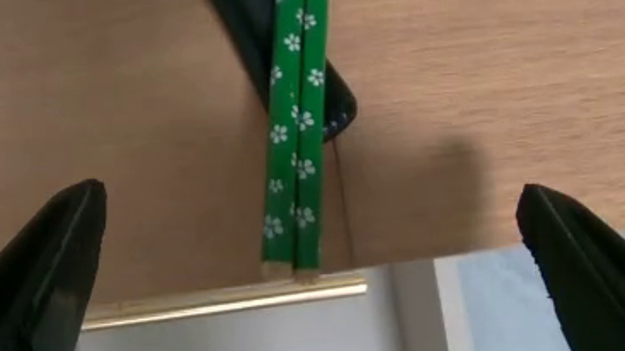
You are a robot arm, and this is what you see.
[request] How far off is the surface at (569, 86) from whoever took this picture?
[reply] 176 millimetres
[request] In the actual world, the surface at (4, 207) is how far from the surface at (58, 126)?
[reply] 28 millimetres
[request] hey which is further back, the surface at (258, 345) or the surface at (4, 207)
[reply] the surface at (258, 345)
